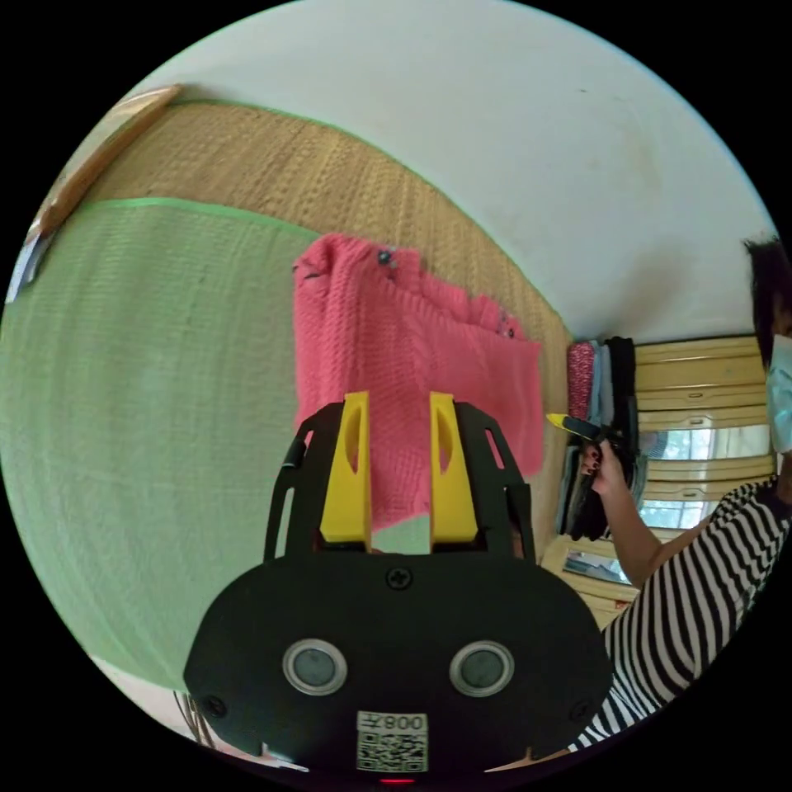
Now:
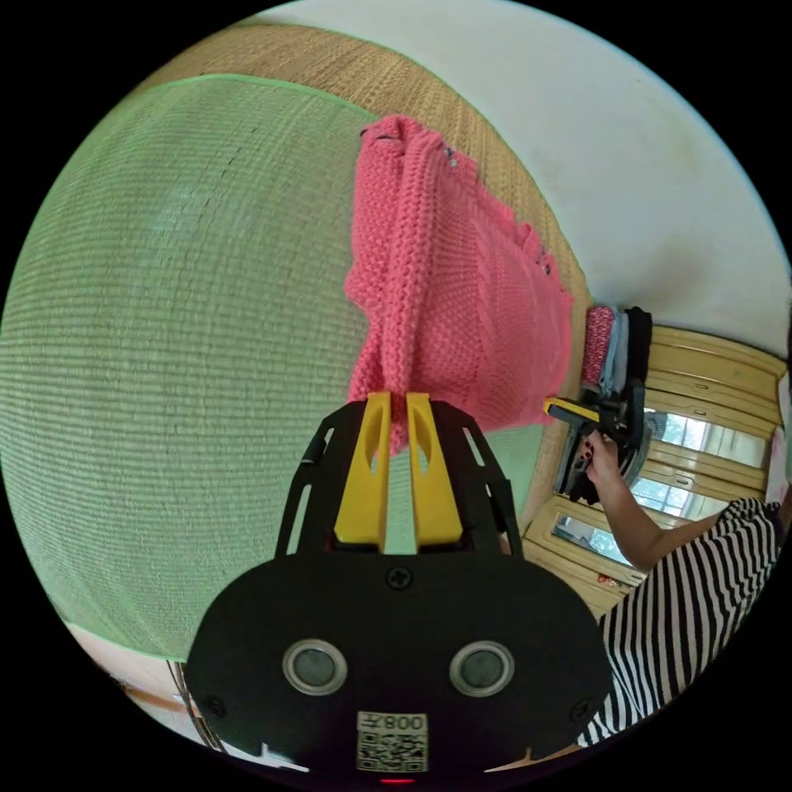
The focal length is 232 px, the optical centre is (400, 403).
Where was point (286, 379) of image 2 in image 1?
[262, 500]
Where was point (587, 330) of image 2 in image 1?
[569, 370]
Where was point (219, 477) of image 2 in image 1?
[222, 566]
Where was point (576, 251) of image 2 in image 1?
[546, 296]
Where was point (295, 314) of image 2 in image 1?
[262, 452]
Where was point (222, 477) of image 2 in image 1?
[224, 566]
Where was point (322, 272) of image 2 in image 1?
[278, 415]
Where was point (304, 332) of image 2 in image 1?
[271, 465]
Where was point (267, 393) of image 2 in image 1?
[250, 510]
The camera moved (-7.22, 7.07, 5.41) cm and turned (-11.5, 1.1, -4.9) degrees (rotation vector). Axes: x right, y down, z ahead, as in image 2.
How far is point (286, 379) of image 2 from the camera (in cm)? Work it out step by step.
Same point in image 1: (262, 500)
Lens distortion: too large to triangulate
Depth by eye ≈ 18.6 cm
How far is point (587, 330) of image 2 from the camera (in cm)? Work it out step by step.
Same point in image 1: (569, 370)
Lens distortion: too large to triangulate
Depth by eye ≈ 86.7 cm
